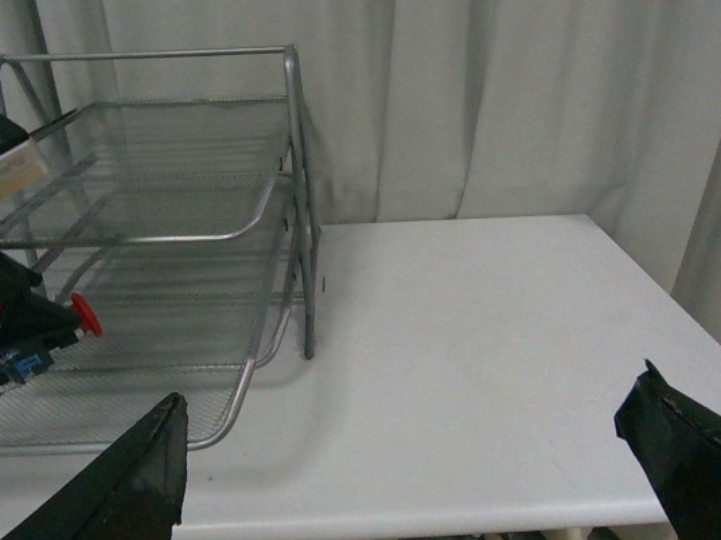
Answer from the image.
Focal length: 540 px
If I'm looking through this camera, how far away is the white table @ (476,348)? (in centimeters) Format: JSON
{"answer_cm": 53.6}
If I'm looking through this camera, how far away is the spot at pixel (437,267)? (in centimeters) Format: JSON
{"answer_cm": 67.0}
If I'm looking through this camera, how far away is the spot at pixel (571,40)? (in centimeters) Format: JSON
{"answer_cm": 64.3}
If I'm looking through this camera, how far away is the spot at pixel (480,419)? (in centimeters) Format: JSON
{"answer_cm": 45.2}
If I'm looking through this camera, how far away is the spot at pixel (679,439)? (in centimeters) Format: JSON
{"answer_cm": 8.6}
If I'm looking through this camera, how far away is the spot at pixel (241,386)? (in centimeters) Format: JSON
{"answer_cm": 33.3}
